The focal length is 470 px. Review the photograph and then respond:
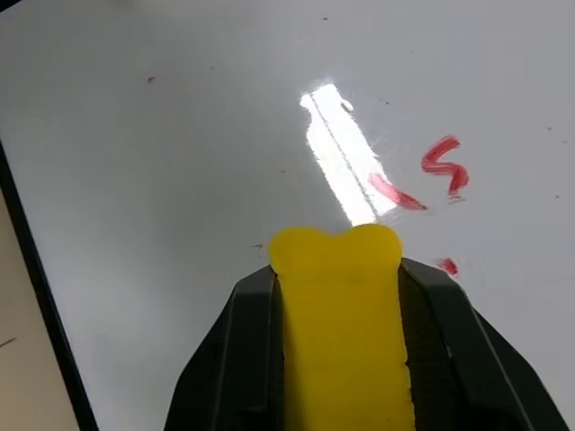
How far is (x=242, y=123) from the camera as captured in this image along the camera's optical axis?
0.133 metres

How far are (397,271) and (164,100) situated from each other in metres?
0.086

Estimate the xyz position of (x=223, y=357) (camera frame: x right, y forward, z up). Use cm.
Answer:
(-0.9, 6.8, -2.1)

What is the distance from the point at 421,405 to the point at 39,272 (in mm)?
110

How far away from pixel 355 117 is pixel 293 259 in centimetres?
5.5

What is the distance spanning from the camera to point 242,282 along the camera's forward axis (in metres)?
0.089

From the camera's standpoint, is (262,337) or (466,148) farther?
(466,148)

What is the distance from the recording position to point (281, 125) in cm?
13.2

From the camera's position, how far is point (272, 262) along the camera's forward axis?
0.093m

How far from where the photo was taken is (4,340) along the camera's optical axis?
0.404 ft

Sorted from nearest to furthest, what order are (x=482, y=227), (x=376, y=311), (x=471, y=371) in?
(x=471, y=371)
(x=376, y=311)
(x=482, y=227)

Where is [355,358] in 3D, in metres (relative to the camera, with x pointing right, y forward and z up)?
(0.012, 0.083, -0.026)

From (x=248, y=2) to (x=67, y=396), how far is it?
123mm

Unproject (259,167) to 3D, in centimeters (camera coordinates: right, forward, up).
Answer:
(-0.8, 13.0, 1.3)

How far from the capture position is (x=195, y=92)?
5.39 inches

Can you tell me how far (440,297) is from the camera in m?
0.077

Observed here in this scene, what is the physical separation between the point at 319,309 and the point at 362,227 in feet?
0.065

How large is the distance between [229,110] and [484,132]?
7.1 cm

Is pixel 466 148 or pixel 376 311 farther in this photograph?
pixel 466 148

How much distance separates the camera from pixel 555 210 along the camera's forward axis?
0.386ft

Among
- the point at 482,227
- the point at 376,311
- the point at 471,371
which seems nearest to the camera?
the point at 471,371

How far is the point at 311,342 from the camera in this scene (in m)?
0.085

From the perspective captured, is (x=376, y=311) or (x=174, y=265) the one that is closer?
(x=376, y=311)
